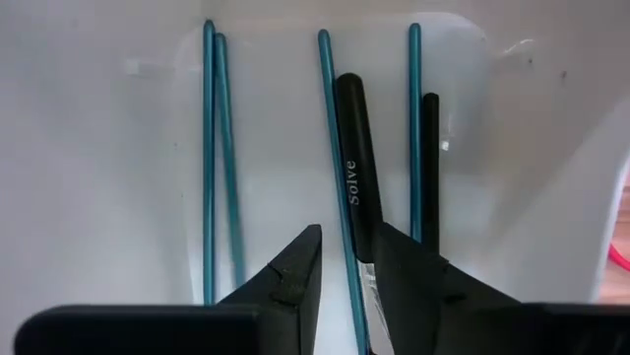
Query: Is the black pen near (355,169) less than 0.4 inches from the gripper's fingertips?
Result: nope
